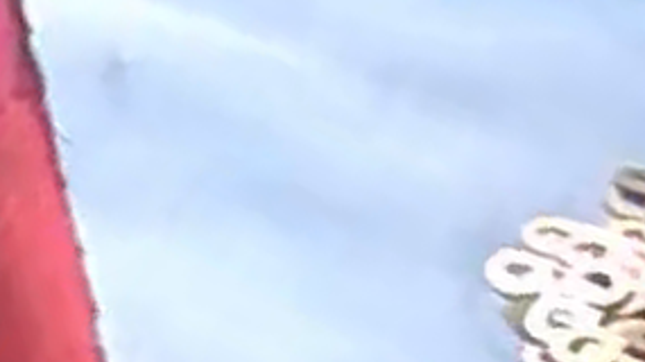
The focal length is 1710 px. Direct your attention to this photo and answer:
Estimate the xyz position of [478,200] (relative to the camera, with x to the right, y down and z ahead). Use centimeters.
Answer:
(4.2, 0.5, 46.5)

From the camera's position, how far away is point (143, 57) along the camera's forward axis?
19.41 inches

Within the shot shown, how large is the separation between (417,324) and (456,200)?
5.0 cm

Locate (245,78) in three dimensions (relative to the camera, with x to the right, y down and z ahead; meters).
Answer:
(-0.023, -0.030, 0.501)

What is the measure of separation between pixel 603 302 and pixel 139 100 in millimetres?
140

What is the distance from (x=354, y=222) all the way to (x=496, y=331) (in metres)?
0.051

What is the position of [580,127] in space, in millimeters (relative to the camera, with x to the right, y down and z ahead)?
(76, -16, 507)

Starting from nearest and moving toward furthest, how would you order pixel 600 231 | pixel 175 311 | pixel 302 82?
1. pixel 175 311
2. pixel 600 231
3. pixel 302 82

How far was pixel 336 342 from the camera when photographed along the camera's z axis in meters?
0.416

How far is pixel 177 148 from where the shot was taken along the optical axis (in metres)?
0.466

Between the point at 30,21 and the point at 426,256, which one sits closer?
the point at 426,256

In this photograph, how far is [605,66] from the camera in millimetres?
541

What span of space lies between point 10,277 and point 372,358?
11.6 cm

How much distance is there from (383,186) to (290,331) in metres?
0.066

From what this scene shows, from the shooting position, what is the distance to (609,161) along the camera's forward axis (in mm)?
495

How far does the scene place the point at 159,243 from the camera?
1.438ft

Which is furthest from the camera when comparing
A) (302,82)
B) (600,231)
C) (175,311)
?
(302,82)

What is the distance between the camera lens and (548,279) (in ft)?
1.447

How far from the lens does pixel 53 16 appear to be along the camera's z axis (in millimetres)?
494

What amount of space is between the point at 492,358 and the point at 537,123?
10.7cm

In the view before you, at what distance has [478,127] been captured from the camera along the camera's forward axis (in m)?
0.502

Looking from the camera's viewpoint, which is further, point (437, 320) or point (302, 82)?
point (302, 82)

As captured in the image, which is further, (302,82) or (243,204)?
(302,82)
